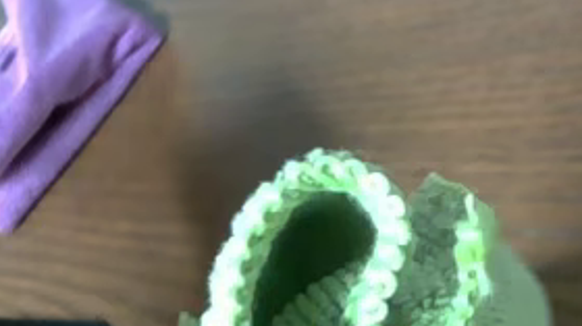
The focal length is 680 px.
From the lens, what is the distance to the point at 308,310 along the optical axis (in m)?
0.097

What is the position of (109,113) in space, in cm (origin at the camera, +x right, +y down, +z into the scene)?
(-10.4, -2.8, 38.7)

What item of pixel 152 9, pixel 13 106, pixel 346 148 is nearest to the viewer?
pixel 346 148

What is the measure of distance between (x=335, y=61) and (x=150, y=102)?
0.118m

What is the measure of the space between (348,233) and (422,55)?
19.3cm

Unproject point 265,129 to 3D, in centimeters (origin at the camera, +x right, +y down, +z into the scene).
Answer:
(-1.2, -1.5, 31.6)

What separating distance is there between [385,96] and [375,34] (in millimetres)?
33

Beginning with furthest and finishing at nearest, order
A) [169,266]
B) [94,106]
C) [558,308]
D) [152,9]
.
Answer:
[152,9] → [94,106] → [169,266] → [558,308]

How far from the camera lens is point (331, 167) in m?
0.088

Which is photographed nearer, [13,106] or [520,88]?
[520,88]

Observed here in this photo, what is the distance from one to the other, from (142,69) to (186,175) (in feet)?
0.282

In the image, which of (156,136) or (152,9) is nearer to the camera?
(156,136)

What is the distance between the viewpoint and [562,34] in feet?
0.823

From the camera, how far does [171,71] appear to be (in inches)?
14.69

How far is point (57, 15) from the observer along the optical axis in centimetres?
39.4

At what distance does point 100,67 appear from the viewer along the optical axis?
1.214 ft

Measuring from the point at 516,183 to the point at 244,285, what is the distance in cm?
17.6

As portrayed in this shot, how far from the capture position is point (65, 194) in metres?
0.386

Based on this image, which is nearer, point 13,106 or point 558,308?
point 558,308

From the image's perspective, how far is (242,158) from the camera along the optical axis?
31.7 centimetres

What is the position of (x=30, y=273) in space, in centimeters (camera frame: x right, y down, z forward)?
(-14.9, 6.3, 37.7)

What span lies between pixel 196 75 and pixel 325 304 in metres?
0.277

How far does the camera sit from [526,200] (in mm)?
232
